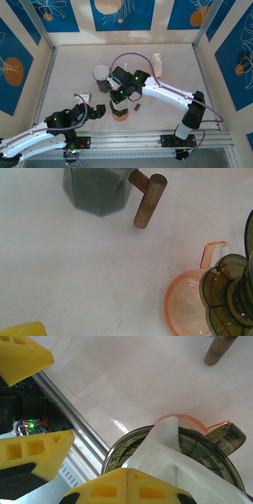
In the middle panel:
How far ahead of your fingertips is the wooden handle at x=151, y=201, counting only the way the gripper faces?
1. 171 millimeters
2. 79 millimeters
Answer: 1
